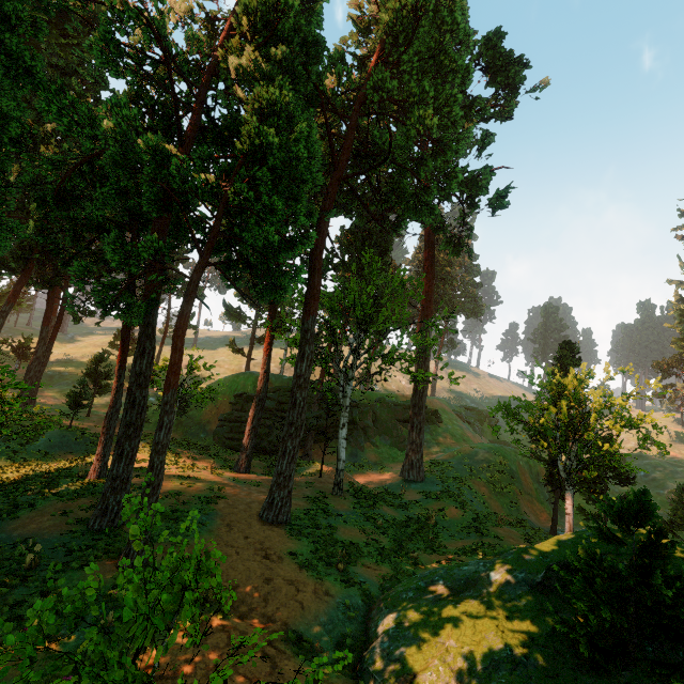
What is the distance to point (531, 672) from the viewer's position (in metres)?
7.69

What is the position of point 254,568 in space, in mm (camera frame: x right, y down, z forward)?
(-3251, 8437, 12766)

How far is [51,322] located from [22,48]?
36.0 meters

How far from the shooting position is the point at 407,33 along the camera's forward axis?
20812mm

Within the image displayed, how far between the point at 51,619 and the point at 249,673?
310 inches

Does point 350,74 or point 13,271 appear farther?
point 13,271

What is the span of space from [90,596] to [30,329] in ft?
299

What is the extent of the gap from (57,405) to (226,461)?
21.6 metres

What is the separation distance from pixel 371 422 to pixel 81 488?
3064 centimetres

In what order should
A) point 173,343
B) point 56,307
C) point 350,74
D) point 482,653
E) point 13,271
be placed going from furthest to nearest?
point 56,307, point 13,271, point 350,74, point 173,343, point 482,653

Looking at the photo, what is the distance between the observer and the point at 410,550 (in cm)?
1659

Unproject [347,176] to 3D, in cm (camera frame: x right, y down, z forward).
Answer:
(36, -1016, 2105)

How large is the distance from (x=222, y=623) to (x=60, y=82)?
2123 cm

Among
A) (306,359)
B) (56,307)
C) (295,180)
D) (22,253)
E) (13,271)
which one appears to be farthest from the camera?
(56,307)

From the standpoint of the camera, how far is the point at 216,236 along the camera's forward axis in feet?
48.6

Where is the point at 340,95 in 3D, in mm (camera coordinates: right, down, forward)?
(-116, -17771, 24672)

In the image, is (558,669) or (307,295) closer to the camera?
(558,669)

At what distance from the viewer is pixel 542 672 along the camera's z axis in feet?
25.2

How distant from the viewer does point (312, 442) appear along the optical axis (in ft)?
117

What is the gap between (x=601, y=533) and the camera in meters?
8.05

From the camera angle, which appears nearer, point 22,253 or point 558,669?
point 558,669

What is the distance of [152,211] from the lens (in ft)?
51.1

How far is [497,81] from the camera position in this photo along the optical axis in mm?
27109
